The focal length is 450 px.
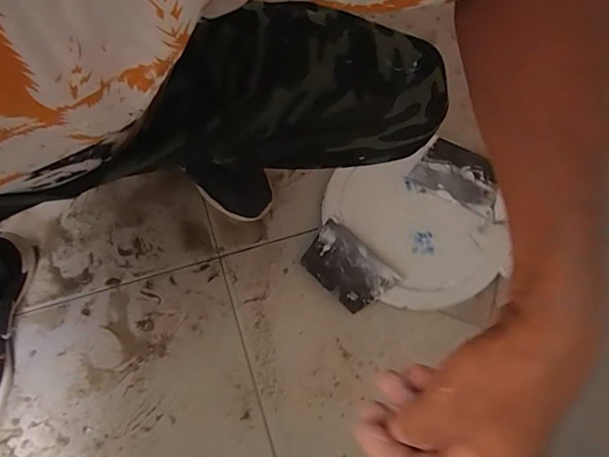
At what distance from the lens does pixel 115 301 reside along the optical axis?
0.70 meters

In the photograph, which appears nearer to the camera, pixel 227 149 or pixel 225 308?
pixel 227 149

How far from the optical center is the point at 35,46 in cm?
18.1

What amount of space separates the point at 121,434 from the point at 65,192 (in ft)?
1.32

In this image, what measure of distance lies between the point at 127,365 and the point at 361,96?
52.5 centimetres

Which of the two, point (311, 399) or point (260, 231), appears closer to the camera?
point (311, 399)

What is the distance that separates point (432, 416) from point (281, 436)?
0.49m

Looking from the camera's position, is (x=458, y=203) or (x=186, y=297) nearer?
(x=186, y=297)

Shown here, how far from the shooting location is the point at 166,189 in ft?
2.49

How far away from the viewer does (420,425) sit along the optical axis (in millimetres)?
231

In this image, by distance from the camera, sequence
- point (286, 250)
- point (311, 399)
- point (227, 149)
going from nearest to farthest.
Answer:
point (227, 149) → point (311, 399) → point (286, 250)

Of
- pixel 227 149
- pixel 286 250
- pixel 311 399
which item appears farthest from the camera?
pixel 286 250

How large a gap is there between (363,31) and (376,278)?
39.3 centimetres

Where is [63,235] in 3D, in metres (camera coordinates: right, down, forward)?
(-0.403, 0.012, 0.726)

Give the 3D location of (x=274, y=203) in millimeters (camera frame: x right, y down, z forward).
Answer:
(-52, -42, 757)

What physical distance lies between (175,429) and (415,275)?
0.44 meters

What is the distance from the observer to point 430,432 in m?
0.23

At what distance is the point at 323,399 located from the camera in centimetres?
67.5

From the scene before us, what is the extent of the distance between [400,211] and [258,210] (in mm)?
242

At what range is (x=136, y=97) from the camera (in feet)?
0.89

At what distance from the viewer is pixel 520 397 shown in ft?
0.70

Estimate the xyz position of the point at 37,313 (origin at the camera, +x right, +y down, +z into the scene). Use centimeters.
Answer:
(-42.2, 13.5, 68.4)

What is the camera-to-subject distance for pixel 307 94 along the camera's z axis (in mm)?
420
